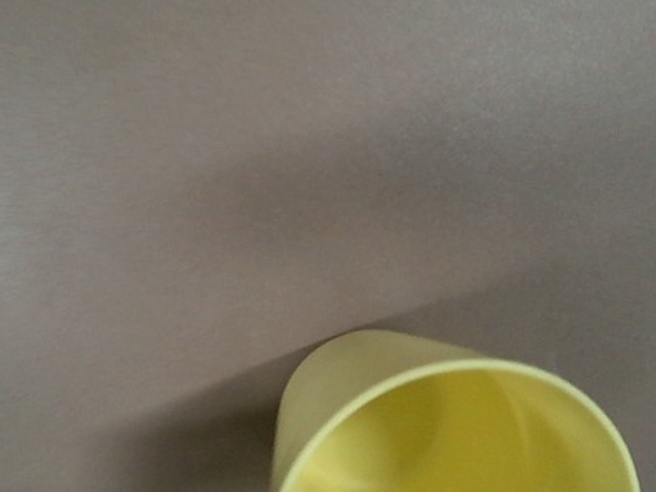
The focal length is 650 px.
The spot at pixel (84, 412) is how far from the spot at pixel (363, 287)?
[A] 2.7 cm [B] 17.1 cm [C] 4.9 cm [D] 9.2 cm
D
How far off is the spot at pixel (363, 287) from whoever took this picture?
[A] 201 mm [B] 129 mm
A
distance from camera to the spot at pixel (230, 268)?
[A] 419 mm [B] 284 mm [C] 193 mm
C
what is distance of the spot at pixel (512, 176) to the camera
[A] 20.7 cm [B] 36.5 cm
A
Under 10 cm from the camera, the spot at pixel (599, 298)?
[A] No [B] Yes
A
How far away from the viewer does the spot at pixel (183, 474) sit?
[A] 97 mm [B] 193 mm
B
